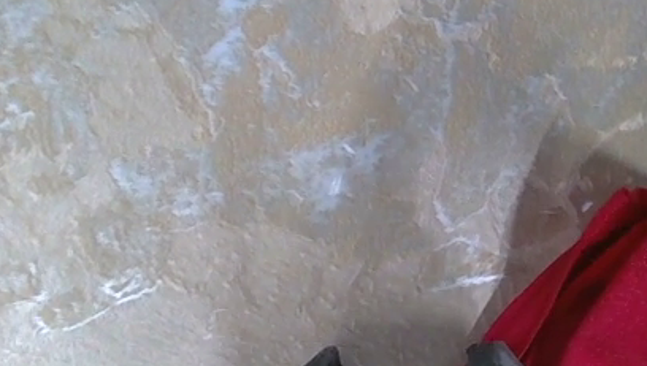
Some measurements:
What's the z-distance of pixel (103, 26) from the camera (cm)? 14.2 centimetres
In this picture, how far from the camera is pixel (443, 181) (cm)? 14.6 centimetres
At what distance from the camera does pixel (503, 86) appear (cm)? 14.3 centimetres
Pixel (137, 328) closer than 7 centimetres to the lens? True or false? false
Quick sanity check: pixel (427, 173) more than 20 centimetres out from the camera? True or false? false
